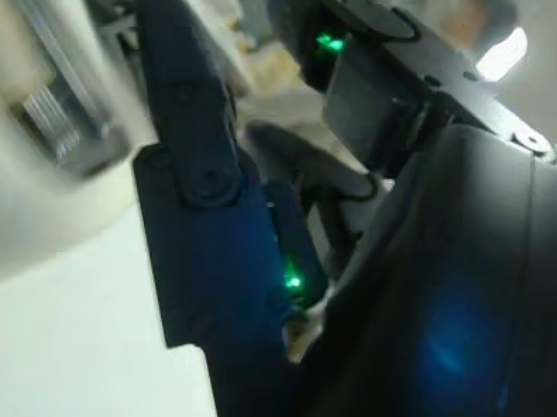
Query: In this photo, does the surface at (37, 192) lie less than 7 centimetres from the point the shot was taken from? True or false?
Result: False.
